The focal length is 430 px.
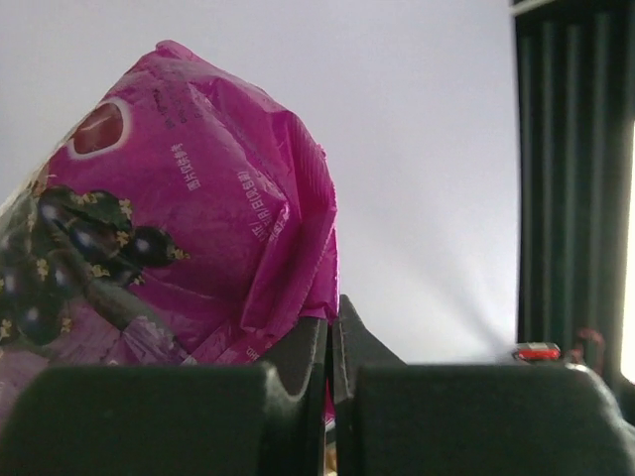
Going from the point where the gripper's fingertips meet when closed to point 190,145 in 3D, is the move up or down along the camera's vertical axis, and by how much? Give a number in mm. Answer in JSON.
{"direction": "up", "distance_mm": 51}

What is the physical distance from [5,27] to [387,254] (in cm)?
71.4

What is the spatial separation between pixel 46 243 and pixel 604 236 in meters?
2.340

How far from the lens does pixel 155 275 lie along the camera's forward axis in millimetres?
143

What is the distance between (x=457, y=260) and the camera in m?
0.912

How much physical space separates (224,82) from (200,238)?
0.189ft

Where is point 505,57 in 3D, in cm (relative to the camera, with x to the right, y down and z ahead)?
(38.4, -36.9, 84.9)

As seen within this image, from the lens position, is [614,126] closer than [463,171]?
No

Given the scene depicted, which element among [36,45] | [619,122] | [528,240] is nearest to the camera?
[36,45]

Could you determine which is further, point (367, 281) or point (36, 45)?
point (367, 281)

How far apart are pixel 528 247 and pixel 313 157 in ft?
8.712

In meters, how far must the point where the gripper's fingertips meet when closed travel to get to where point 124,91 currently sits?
0.103

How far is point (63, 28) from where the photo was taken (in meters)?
0.645

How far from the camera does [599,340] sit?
210.0cm

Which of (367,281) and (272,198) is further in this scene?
(367,281)

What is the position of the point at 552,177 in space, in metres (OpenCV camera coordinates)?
(1.256, -0.326, 2.212)

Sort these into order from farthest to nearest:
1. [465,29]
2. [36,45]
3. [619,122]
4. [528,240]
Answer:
[528,240]
[619,122]
[465,29]
[36,45]

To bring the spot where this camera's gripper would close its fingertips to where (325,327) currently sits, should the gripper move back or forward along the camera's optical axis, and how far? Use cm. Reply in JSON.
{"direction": "back", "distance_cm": 4.1}

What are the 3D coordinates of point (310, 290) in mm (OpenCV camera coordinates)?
(-2, 16, 133)

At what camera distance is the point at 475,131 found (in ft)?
2.822

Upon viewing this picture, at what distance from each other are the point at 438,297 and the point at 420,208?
206 millimetres

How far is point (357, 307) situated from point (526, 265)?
2.047m

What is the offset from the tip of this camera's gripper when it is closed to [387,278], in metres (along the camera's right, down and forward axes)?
(0.140, 0.062, 0.723)

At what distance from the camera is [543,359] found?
0.981 meters

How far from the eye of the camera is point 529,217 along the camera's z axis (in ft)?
7.990

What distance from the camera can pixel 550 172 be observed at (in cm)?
222.6

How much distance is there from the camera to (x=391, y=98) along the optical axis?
0.799 m
